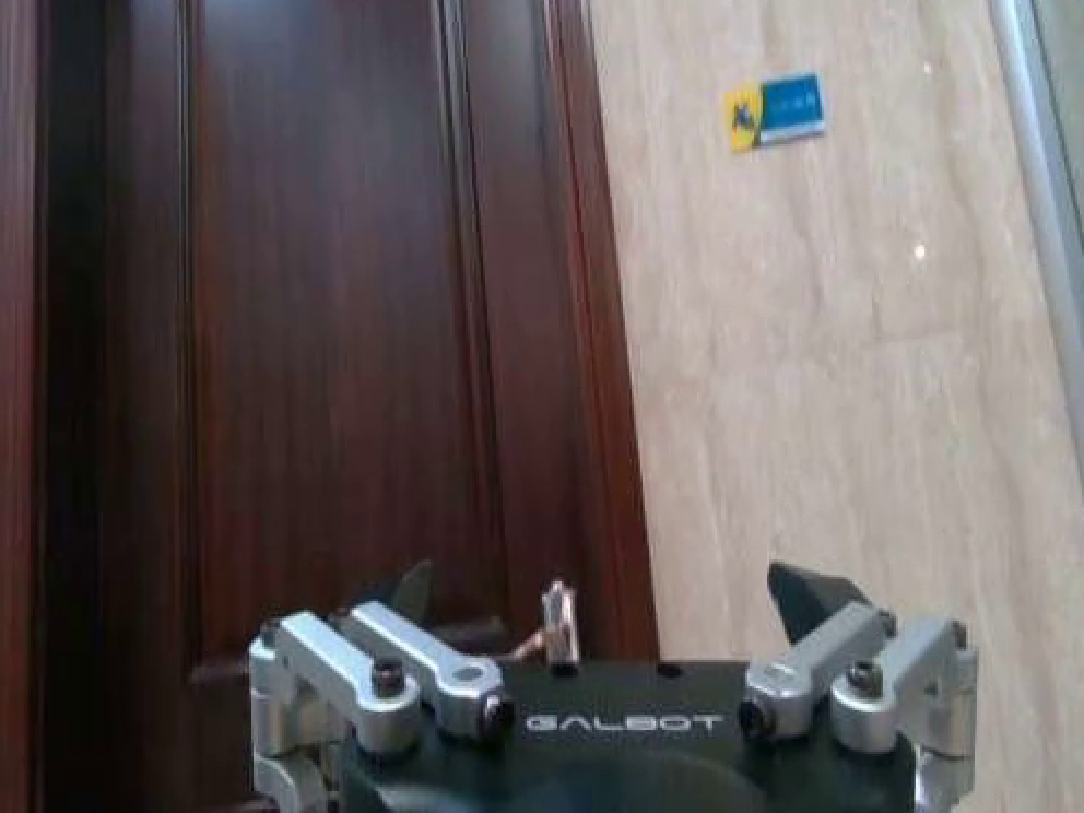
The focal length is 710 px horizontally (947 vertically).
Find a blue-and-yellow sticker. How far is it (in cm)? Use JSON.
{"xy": [772, 112], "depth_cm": 90.2}
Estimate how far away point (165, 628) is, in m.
0.972
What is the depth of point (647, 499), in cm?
84.5
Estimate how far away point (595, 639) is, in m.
0.830
